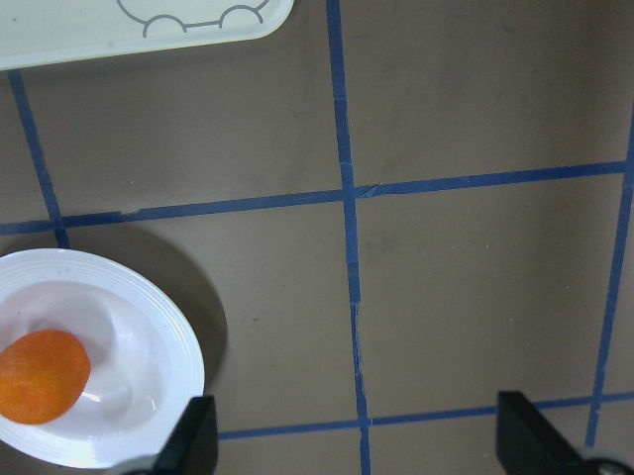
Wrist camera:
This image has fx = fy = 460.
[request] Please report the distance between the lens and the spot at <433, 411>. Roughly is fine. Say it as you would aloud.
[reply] Four hundred sixty-six millimetres.
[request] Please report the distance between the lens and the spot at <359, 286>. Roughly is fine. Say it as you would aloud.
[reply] Four hundred fourteen millimetres.
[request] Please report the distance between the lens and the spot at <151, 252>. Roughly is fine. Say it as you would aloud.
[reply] Three hundred ninety-eight millimetres.
